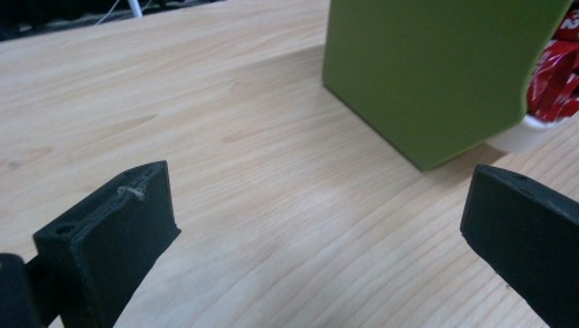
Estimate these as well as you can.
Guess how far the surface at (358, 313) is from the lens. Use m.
about 0.139 m

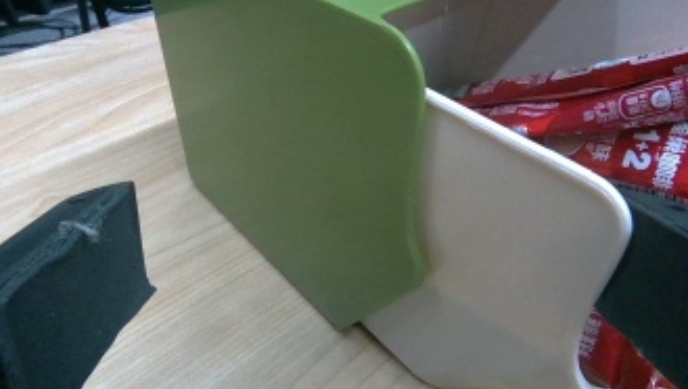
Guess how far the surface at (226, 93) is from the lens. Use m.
about 0.167 m

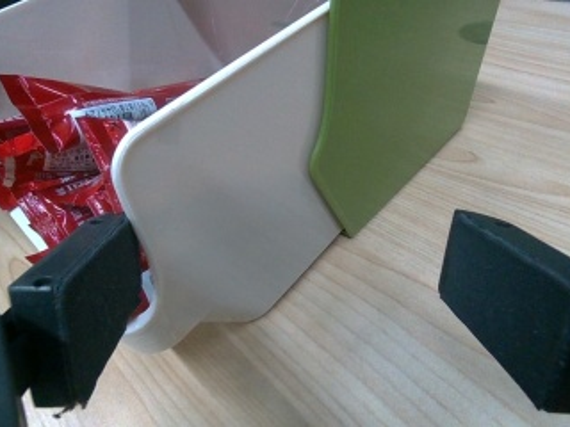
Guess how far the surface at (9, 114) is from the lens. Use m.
about 0.162 m

